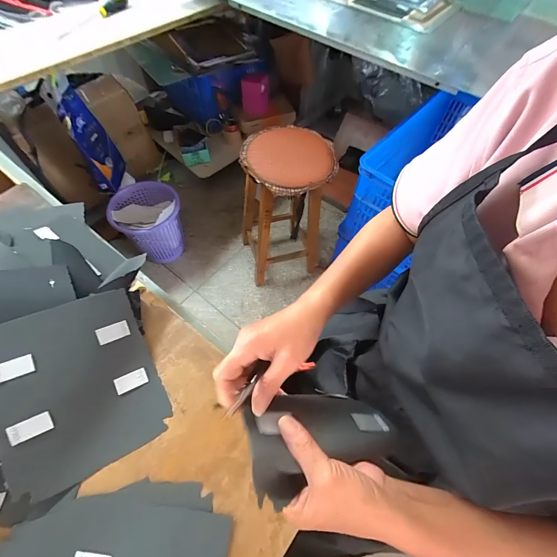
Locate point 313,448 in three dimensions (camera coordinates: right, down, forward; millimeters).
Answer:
(28, 135, 233)

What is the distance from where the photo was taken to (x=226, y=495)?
1.093 feet

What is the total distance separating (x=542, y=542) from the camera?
224 millimetres

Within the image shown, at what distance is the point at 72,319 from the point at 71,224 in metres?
0.252

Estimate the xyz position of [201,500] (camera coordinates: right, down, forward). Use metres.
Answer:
(-0.087, 0.249, 0.328)

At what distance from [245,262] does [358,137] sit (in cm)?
103.9

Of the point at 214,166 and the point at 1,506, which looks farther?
the point at 214,166

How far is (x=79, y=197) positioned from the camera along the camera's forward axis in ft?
5.131

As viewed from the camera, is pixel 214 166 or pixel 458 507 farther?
pixel 214 166

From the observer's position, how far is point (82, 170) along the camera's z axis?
1516 mm

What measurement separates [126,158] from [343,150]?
4.294 feet

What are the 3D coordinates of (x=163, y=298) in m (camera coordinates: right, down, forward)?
(-0.182, 0.032, 0.463)

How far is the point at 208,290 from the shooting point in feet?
4.559

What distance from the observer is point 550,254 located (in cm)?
17.4

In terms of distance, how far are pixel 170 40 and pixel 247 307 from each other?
1521 mm

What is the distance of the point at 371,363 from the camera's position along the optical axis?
365mm

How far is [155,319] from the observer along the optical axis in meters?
0.440

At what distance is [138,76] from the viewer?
7.234 feet

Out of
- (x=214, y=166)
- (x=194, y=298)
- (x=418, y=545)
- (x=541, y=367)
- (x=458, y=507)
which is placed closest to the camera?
(x=541, y=367)

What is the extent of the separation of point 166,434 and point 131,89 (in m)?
2.631

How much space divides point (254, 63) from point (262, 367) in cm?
145.2

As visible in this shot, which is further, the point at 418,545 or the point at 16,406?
the point at 16,406

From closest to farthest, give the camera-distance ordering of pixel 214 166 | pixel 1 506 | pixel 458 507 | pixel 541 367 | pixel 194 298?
pixel 541 367 → pixel 458 507 → pixel 1 506 → pixel 194 298 → pixel 214 166
